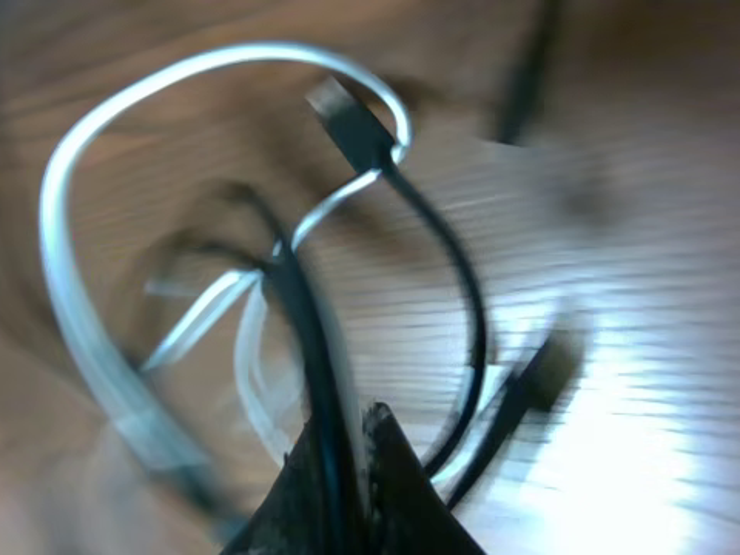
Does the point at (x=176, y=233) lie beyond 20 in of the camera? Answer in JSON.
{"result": false}
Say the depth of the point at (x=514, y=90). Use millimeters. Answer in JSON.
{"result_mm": 148}
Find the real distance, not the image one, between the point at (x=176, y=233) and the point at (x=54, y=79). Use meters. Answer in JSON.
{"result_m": 0.099}
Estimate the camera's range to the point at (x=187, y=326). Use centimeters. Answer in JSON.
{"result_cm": 24.9}
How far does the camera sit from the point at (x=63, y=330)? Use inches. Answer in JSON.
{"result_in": 12.0}
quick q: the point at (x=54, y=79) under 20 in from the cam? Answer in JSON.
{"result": true}
